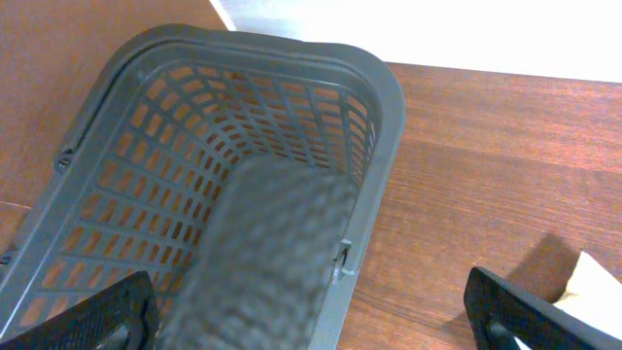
Input: How far does pixel x=163, y=54 lie from the point of view of this shot? [m] Digits only.
Output: 0.33
Input: Give the depth of pixel x=164, y=204 relative to the camera. [m] Digits only.
Output: 0.44
Input: I need to know if pixel x=23, y=56 is closer than 0.7 m to the camera.
Output: yep
Input: How far into the scene is pixel x=404, y=200, counting from the camera? [m] Digits only.
Output: 0.49
Input: I'm checking: pixel x=17, y=129 further than 0.17 m from the camera?
Output: yep
